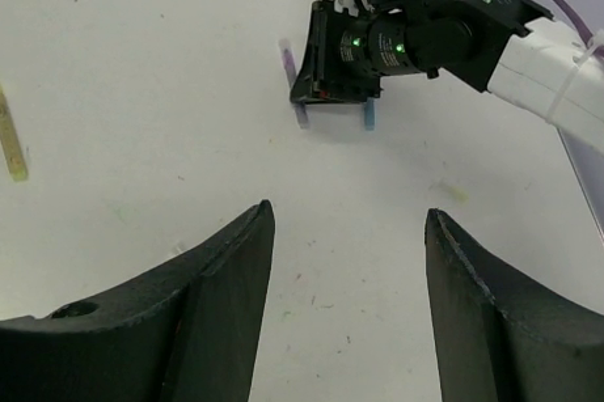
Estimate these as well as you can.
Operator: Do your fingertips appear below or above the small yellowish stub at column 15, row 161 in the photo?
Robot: In the photo, the fingertips are below the small yellowish stub at column 15, row 161.
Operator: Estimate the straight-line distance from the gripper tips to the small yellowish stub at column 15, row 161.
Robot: The small yellowish stub at column 15, row 161 is located 15.8in from the end effector's fingertips.
